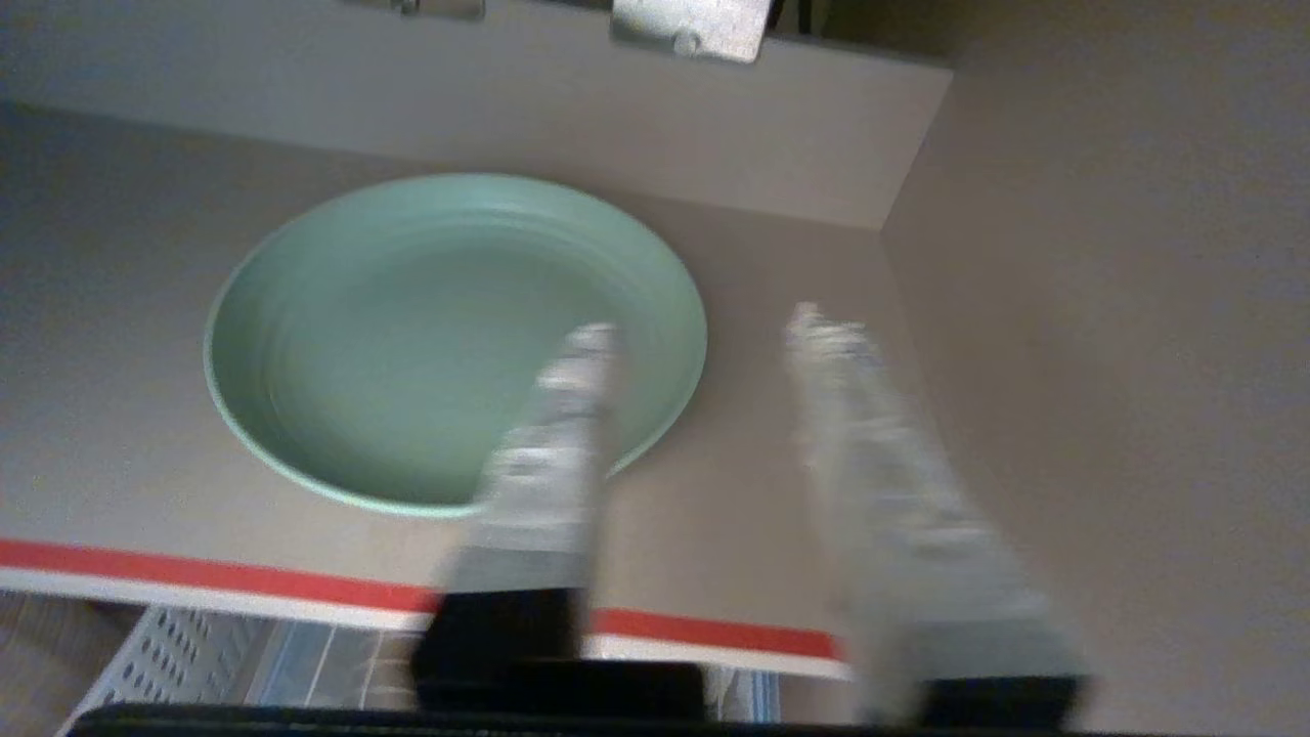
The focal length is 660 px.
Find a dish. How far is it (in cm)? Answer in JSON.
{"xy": [449, 327], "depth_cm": 30.5}
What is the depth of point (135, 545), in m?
0.22
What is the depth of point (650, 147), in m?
0.39
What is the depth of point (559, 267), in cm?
33.5
